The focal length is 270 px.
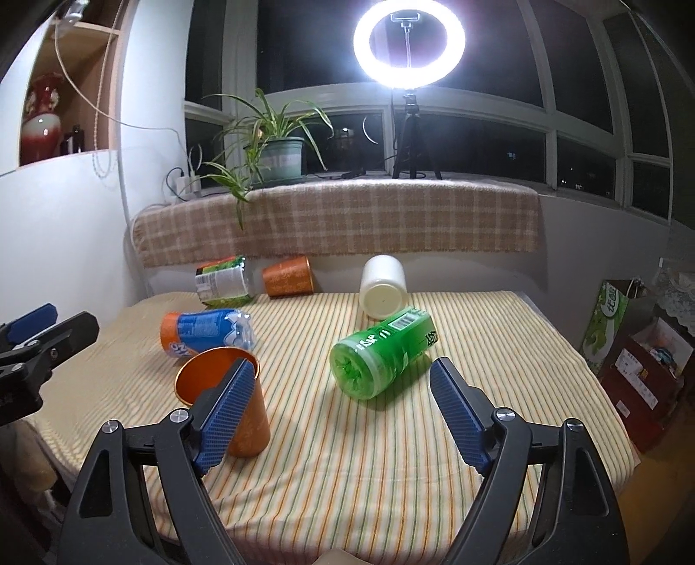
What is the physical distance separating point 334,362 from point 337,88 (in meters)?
1.179

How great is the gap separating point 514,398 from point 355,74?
4.238 ft

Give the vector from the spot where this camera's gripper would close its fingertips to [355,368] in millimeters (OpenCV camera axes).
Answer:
(11, 37, 109)

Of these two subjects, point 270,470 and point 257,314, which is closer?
point 270,470

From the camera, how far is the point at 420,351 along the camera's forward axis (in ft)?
0.906

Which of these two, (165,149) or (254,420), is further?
(165,149)

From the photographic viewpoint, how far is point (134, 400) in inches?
9.31

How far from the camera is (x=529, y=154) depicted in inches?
38.99

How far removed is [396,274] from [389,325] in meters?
0.126

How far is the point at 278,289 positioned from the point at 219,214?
0.663 feet

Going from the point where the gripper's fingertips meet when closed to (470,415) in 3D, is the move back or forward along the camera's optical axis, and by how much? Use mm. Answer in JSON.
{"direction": "back", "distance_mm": 57}

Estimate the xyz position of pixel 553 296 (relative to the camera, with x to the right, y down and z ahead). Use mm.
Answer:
(504, 19, 492)

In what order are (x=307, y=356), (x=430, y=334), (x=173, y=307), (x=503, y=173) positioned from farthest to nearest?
(x=503, y=173) > (x=173, y=307) > (x=307, y=356) > (x=430, y=334)

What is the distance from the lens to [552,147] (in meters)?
0.920

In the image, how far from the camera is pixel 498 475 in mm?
46

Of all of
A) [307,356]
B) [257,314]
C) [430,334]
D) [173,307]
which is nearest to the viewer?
[430,334]

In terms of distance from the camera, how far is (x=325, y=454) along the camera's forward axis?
0.198 metres

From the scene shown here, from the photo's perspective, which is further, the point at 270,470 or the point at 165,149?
the point at 165,149

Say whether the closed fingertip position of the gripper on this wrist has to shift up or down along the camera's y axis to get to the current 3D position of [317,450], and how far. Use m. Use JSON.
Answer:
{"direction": "down", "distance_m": 0.105}

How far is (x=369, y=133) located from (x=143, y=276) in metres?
1.058

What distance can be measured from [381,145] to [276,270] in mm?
921

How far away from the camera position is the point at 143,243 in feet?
1.702

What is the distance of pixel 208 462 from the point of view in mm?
62

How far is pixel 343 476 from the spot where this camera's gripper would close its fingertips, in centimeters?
12.5

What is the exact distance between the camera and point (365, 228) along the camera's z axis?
47.0 cm

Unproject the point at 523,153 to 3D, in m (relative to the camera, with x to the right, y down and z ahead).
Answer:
(0.918, -0.686, 0.997)

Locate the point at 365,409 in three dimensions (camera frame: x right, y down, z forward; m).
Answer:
(0.023, 0.119, 0.245)
